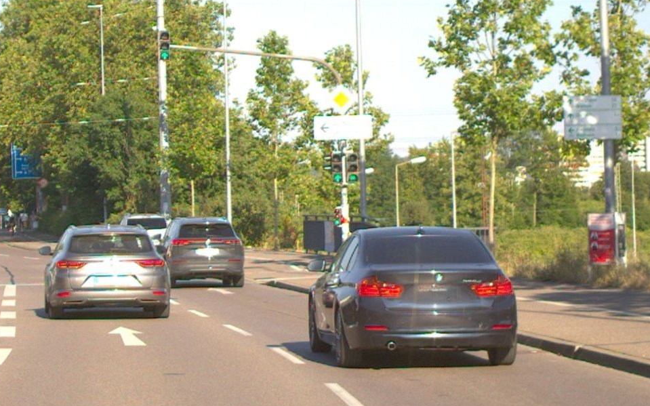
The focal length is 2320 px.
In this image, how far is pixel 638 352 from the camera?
23.6 metres

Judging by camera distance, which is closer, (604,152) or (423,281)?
(423,281)

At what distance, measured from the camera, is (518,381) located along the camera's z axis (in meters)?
21.3

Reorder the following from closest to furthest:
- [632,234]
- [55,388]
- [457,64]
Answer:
1. [55,388]
2. [632,234]
3. [457,64]

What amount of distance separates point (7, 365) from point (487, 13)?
33961 mm

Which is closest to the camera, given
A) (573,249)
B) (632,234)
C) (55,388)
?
(55,388)

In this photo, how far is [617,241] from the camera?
40521mm

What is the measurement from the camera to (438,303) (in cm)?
2226

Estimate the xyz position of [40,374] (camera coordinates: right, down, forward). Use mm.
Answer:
(-2764, 1657, 22474)

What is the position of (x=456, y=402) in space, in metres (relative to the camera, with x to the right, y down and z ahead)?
(1.07, 1.62, 19.04)

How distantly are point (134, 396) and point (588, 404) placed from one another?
12.6ft

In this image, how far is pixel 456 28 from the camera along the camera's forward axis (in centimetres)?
5582

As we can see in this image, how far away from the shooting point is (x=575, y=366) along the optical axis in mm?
23371

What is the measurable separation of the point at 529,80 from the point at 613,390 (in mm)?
36479

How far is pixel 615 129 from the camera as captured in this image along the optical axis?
40.5 m

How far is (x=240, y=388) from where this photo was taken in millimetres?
20609

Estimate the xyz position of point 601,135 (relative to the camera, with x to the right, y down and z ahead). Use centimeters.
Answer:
(477, -115, 4050)

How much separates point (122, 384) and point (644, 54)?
2557 cm

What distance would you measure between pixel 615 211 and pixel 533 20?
15678 millimetres

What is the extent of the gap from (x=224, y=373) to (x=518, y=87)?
3360 centimetres

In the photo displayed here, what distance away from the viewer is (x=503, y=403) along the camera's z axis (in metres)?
18.9

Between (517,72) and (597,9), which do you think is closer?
(597,9)

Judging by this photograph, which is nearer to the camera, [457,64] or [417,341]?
[417,341]
